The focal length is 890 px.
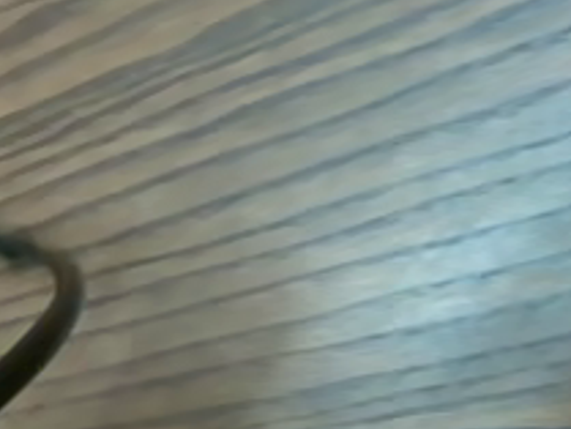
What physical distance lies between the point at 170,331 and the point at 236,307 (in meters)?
0.018

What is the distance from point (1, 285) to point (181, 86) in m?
0.070

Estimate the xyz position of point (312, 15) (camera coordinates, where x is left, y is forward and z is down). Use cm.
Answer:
(-0.6, 21.5, -4.8)

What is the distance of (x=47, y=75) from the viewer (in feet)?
0.764

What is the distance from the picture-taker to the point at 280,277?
0.682ft

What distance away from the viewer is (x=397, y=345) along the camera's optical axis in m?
0.199

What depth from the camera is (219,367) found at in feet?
0.685

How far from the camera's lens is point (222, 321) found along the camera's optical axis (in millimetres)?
210

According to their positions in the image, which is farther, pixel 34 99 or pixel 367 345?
pixel 34 99

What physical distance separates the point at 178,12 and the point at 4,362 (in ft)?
0.329

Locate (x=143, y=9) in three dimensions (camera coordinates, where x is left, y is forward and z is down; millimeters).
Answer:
(37, 228, -53)

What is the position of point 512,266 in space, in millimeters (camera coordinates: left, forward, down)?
(-48, 195, 11)

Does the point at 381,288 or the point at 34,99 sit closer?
the point at 381,288

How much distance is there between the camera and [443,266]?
19.8cm

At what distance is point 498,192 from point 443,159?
14mm

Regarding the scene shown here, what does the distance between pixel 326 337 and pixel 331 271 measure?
1.5 cm

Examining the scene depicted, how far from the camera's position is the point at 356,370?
20.0 centimetres

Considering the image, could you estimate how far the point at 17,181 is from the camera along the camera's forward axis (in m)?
0.230

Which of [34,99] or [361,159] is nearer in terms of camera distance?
[361,159]

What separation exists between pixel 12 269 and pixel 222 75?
7.4 centimetres

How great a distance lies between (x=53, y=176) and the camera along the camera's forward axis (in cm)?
22.8
